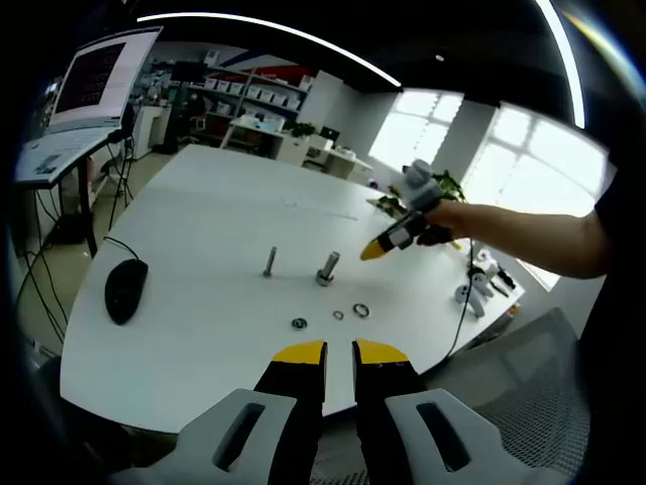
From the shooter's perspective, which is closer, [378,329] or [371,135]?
[378,329]

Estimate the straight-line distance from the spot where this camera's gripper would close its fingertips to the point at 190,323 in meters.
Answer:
0.220

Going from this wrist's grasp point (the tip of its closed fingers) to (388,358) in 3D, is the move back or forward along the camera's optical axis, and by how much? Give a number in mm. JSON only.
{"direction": "back", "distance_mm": 37}

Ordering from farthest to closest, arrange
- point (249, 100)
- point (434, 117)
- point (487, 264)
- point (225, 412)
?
point (249, 100), point (434, 117), point (487, 264), point (225, 412)

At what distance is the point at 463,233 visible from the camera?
31.7 cm

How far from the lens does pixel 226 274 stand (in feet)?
1.065

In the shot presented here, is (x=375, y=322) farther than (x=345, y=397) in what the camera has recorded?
Yes

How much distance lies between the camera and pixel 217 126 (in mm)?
4104

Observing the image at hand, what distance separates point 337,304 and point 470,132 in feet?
10.326

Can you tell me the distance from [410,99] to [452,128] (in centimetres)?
150.7

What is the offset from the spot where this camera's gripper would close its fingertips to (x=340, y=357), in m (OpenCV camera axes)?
(0.010, 0.112, 0.161)

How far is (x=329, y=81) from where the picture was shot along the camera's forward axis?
4406 millimetres

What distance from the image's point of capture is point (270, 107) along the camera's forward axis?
4.366 metres

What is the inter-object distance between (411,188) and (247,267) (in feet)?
1.032

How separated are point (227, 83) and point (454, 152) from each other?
5173 millimetres

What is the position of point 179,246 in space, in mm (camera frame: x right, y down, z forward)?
(-288, -1, 317)

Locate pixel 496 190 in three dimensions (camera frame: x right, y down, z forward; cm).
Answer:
(201.9, -70.8, 207.2)

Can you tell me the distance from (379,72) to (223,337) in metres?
5.112

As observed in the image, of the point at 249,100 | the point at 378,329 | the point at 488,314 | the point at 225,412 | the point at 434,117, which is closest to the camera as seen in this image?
the point at 225,412

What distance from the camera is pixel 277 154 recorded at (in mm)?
2889

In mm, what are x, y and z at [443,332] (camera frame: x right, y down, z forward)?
(253, 202, 427)

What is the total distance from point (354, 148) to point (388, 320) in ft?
16.488

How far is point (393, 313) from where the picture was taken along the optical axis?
42.2cm

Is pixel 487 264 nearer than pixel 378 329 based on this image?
No

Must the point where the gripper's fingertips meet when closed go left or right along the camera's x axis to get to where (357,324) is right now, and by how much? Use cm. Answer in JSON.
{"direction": "right", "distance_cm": 4.1}

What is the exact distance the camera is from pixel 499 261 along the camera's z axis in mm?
2028

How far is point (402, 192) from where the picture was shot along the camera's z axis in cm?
34.1
